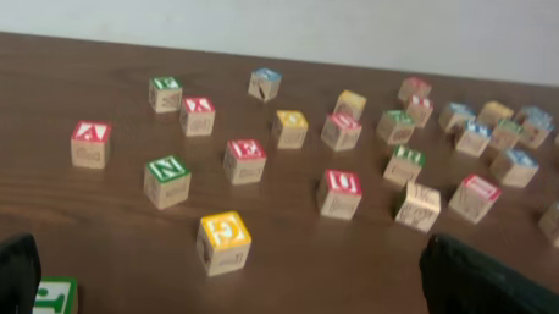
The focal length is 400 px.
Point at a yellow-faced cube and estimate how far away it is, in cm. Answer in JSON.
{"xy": [222, 235], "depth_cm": 28.5}
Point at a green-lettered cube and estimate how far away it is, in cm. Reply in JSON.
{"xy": [166, 176], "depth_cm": 32.7}
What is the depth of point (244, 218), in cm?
34.4
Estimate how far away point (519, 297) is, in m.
0.06
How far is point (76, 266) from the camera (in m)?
0.28
